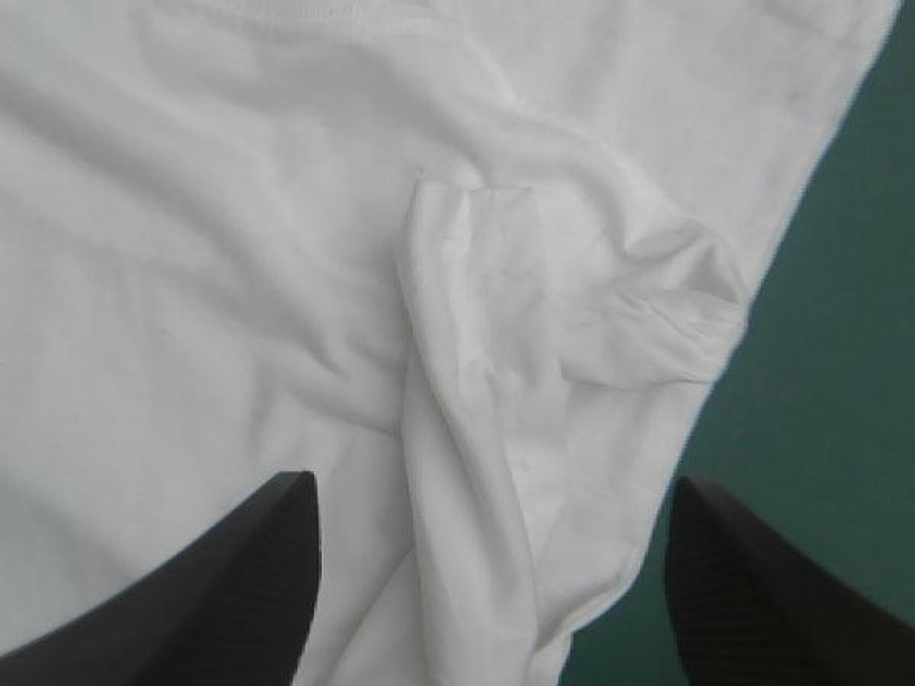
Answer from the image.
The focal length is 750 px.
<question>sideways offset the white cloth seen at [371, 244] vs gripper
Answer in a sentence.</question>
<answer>With respect to the gripper tips, the lateral displacement of the white cloth seen at [371, 244] is 44 millimeters to the left.</answer>
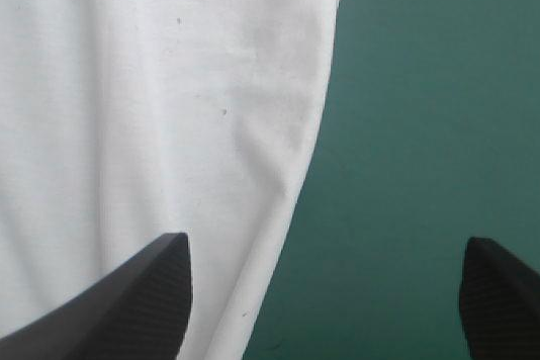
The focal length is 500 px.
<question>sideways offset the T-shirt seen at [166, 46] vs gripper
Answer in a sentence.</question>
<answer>With respect to the gripper tips, the lateral displacement of the T-shirt seen at [166, 46] is 85 millimeters to the left.</answer>
